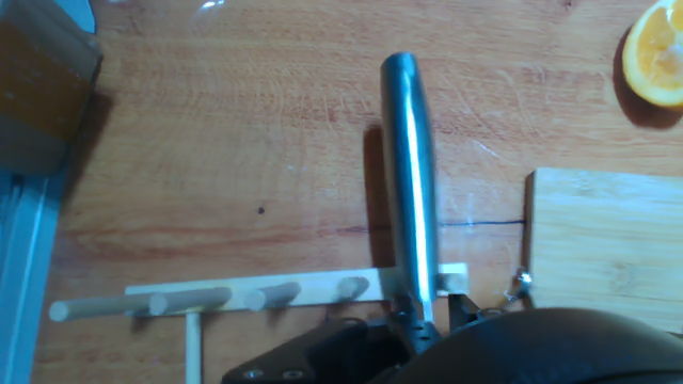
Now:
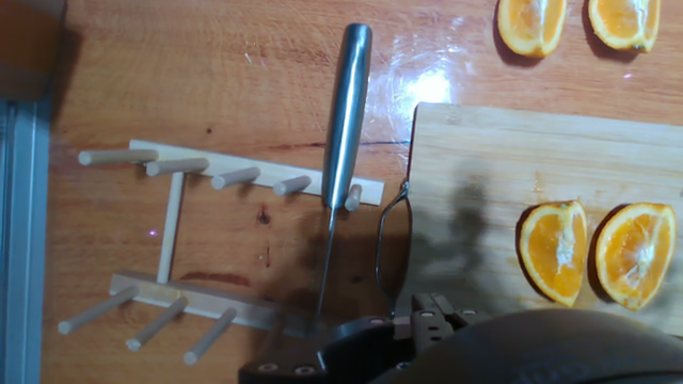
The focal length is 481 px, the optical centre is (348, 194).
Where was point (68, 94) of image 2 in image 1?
[88, 168]
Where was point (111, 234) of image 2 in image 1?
[121, 349]
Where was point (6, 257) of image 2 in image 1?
out of view
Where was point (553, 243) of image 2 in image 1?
out of view
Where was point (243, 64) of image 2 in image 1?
[308, 130]
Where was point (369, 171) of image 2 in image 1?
[470, 259]
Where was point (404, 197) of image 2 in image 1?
[525, 294]
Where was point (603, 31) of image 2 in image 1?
out of view
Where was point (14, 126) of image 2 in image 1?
[15, 208]
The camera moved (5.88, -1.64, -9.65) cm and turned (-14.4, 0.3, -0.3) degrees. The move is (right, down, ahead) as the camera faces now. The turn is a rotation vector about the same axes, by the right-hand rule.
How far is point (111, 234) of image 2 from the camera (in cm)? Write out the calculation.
Match in image 1: (121, 349)
Lens distortion: small
Without the rotation = (121, 349) rotated by (14.4, -0.3, 0.3) degrees = (128, 222)
Shift in x = 128 − 111 = 17 px
Pixels from centre = 128 − 348 = -220 px
Depth = (focal length × move right − pixels from centre × move ahead) ÷ shift = (481 × 5.88 − (-220) × (-9.65)) ÷ 17 = (2828.28 − 2123) ÷ 17 = 705.28 ÷ 17 = 41.5 cm
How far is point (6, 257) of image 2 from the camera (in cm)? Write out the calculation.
Match in image 1: out of view, so can't triangulate
Depth by eye ≈ 43.1 cm
